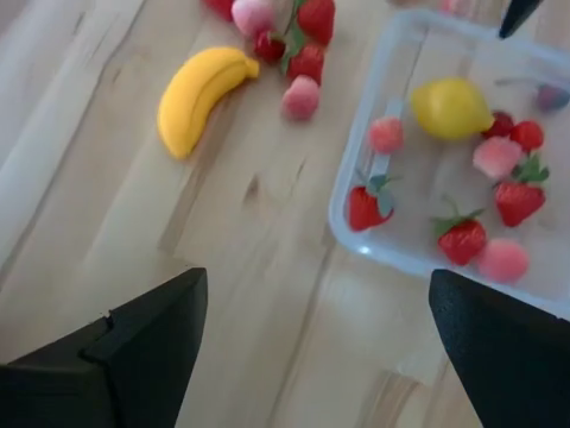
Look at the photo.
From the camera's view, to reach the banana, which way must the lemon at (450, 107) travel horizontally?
left

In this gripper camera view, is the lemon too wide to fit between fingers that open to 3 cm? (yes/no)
yes

